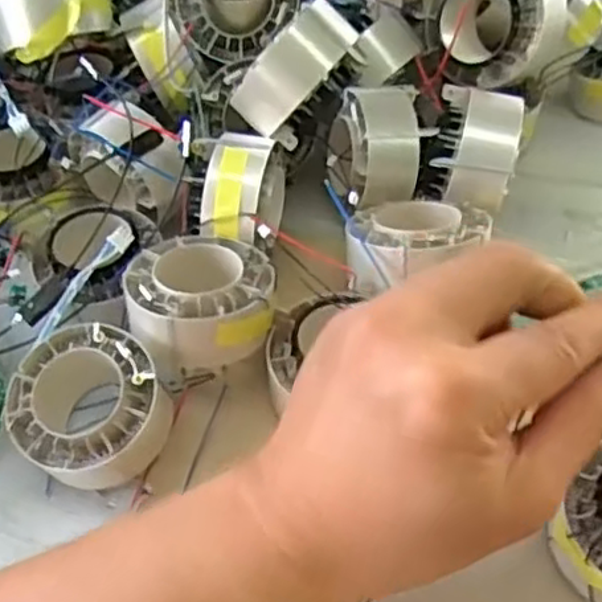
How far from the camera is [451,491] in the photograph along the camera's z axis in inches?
8.86

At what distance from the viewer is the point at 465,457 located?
0.22 metres

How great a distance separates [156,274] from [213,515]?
13.7 cm

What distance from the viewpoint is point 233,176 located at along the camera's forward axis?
1.252ft

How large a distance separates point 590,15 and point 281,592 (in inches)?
15.36

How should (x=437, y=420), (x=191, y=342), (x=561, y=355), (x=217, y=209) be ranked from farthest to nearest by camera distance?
(x=217, y=209) → (x=191, y=342) → (x=561, y=355) → (x=437, y=420)

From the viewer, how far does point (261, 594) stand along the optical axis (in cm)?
23.7

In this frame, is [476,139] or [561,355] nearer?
[561,355]

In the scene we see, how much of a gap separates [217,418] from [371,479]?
0.15 meters

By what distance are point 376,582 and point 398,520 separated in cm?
2.7

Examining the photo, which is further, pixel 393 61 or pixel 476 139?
pixel 393 61

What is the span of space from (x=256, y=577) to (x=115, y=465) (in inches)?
4.78

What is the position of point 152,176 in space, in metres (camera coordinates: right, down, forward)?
(-0.075, -0.062, 0.406)

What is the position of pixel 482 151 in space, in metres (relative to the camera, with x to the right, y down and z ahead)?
(0.086, -0.071, 0.400)

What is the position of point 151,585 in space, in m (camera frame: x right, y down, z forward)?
(-0.046, 0.087, 0.240)

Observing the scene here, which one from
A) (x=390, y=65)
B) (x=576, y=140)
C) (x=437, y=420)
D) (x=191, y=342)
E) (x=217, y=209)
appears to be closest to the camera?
(x=437, y=420)

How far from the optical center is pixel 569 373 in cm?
24.6

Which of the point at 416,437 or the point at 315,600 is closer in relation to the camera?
the point at 416,437

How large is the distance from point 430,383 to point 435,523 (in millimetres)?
43

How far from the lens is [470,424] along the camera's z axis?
0.22 metres

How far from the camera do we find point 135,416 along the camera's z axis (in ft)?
1.09

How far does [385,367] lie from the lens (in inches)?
9.08

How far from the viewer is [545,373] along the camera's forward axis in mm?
237
